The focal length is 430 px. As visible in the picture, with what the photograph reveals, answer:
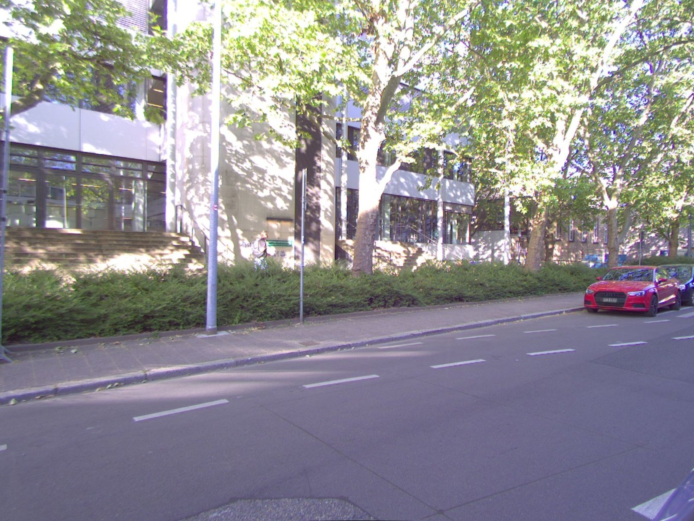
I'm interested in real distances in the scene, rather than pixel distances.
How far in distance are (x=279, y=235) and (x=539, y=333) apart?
1182 cm

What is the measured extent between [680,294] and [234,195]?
15.7 meters

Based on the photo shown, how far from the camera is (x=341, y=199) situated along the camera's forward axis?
21412mm

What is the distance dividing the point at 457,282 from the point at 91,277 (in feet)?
32.7

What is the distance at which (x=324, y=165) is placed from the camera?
1955 centimetres

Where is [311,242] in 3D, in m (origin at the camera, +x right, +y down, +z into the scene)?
(-1.57, -0.76, 19.17)

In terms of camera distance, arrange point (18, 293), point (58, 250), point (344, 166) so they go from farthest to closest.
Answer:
point (344, 166) > point (58, 250) > point (18, 293)

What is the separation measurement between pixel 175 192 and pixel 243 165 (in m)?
3.08

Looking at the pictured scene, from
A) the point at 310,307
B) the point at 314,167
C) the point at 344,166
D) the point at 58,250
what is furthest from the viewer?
the point at 344,166

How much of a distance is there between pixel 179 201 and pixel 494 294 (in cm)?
1248

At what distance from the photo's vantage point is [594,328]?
936cm

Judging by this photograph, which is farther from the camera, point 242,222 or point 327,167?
point 327,167

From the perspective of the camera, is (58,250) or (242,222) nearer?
(58,250)

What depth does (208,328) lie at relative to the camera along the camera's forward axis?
8.05 m

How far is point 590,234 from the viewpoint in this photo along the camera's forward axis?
5366 centimetres

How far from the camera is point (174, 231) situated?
16.4m

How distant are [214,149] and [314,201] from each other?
11.4 meters

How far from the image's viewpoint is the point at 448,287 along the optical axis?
506 inches

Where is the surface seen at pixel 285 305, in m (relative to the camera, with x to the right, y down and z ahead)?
(-1.31, 0.93, 9.28)

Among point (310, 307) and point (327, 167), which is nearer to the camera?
point (310, 307)

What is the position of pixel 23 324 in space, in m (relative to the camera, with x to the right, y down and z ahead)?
(-4.84, 0.91, 6.62)

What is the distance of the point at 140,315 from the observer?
24.9 ft

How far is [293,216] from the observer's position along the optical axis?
60.9 ft
